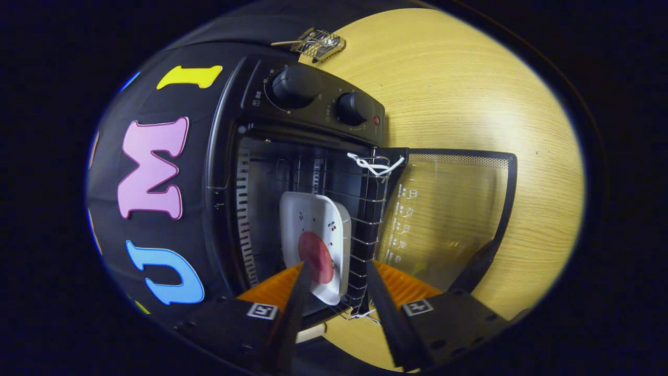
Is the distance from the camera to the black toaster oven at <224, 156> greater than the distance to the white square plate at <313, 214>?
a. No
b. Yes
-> a
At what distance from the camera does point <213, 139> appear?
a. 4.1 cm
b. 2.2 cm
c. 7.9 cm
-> c
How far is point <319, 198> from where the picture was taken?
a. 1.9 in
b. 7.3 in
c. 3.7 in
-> b
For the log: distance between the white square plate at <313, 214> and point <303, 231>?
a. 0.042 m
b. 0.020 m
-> a
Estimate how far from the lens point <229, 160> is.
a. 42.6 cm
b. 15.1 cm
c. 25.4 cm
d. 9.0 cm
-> d
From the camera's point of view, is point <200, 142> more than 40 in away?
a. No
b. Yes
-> a
